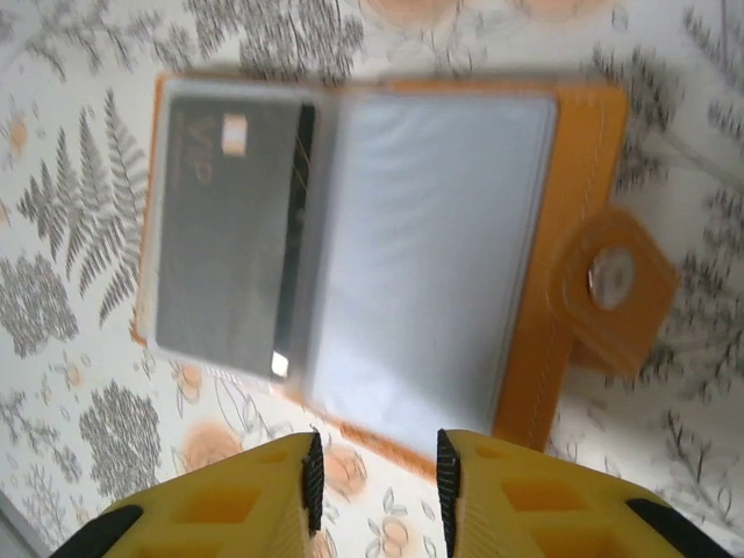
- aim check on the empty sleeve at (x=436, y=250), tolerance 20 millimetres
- Nope
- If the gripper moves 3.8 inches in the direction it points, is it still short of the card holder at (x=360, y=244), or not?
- Nope
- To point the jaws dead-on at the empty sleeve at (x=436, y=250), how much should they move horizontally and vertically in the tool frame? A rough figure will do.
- Move 1 centimetre right and 3 centimetres up.
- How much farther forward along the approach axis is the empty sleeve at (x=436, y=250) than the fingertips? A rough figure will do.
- Something like 4 centimetres.
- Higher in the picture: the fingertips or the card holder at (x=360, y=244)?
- In the picture, the card holder at (x=360, y=244) appears higher than the fingertips.
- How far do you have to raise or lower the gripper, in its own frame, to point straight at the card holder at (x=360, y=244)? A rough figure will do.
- Shift 3 centimetres up.
